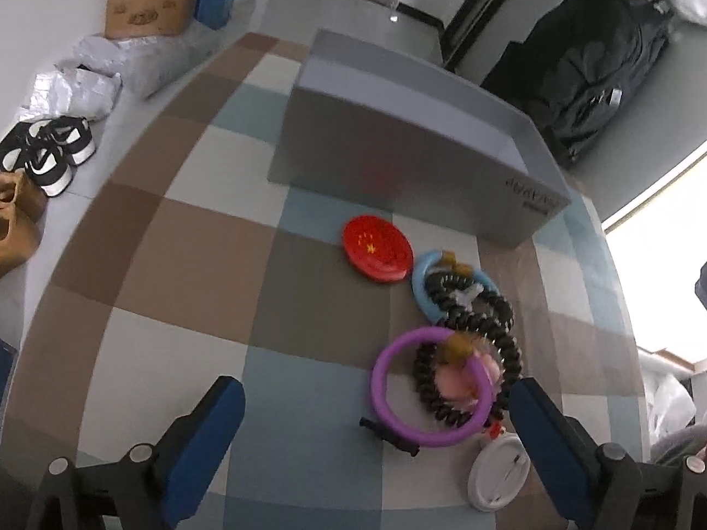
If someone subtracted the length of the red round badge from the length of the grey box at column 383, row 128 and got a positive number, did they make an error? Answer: no
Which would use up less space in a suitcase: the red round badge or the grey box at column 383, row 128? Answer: the red round badge
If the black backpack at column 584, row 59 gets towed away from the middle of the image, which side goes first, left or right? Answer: right
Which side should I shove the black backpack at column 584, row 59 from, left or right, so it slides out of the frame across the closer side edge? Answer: left
